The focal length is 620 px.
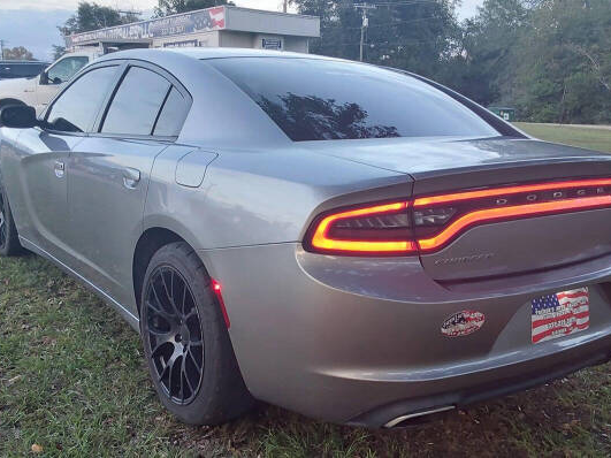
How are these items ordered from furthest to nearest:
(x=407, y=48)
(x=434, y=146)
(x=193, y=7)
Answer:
(x=407, y=48), (x=193, y=7), (x=434, y=146)

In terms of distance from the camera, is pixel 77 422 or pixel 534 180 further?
pixel 77 422

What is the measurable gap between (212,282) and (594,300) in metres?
1.36

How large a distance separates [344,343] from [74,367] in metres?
1.68

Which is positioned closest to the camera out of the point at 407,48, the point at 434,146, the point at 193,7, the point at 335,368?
the point at 335,368

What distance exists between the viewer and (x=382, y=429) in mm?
2477

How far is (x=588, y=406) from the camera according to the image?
2.64m

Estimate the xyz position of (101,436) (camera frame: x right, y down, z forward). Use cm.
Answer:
(-78, 80, 242)

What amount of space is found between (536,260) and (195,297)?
3.93 feet

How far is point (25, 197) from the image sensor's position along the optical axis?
13.2 ft

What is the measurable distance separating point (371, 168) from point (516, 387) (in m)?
0.87

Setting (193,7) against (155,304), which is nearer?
(155,304)

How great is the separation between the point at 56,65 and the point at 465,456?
1382 cm

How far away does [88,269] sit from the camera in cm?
332

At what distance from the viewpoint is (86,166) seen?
315 cm

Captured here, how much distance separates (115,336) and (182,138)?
1293 millimetres

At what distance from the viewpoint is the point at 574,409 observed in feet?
8.64

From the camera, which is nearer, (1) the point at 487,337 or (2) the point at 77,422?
(1) the point at 487,337

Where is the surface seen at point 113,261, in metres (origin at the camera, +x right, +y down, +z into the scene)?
(-0.91, 0.16, 2.99)

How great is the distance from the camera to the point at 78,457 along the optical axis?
229cm

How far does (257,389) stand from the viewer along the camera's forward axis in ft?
6.95

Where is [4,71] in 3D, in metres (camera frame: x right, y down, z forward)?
(-8.91, -4.65, 18.73)

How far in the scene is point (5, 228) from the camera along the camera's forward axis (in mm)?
4639
